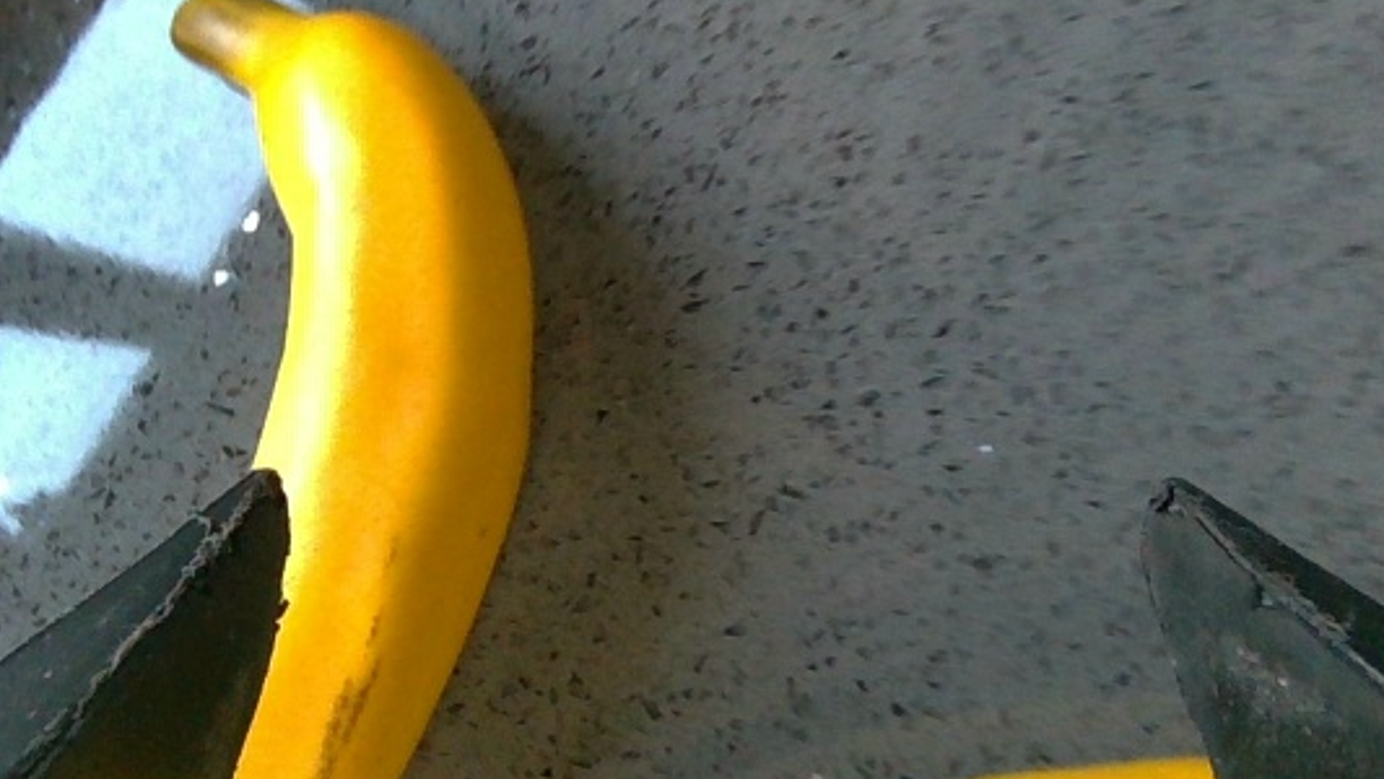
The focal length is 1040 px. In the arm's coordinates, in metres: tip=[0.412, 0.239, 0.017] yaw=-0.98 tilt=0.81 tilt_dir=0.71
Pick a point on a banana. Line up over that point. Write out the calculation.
Banana: pixel (403, 390)
Spot straight below the gripper: (729, 533)
Error right in the image ≈ -0.044 m
Error up in the image ≈ 0.017 m
Image right, in the arm's axes = (cos(yaw), sin(yaw)) = (cos(-0.98), sin(-0.98)) = (0.557, -0.830)
Image up, in the arm's axes = (-sin(yaw), cos(yaw)) = (0.830, 0.557)
Move = error right × image right + error up × image up = -0.044 × (0.557, -0.830) + 0.017 × (0.830, 0.557) = (-0.010, 0.046) m
New position = tip + move = (0.412, 0.239) + (-0.010, 0.046) = (0.402, 0.285) m
Length of the move = √((-0.010)² + 0.046²) = 0.047 m
Already lined up (within 0.02 m)? 0.047 ≥ 0.02, so no
